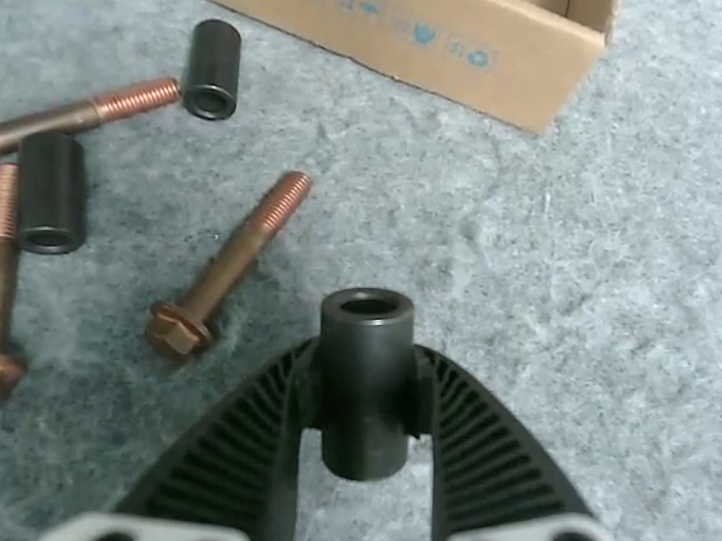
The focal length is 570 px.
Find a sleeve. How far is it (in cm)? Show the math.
Location: (367, 388)
Edge pixels: (366, 288), (366, 479)
Apparent span = 479 - 288 = 191 px
True span: about 4.1 cm
Depth = focal length * true span / apparent span = 570 * 4.1 / 191 = 12.2 cm
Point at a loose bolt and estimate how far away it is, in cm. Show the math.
Location: (232, 263)
Edge pixels: (160, 347), (300, 204)
Apparent span = sqrt((300 - 160)^2 + (347 - 204)^2) = 200 px
True span: about 6.4 cm
Depth = focal length * true span / apparent span = 570 * 6.4 / 200 = 18.2 cm
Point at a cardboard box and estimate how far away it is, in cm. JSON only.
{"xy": [407, 28], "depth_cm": 21.0}
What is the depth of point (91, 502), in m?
0.146
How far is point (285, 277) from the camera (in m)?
0.185
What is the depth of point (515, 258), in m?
0.207
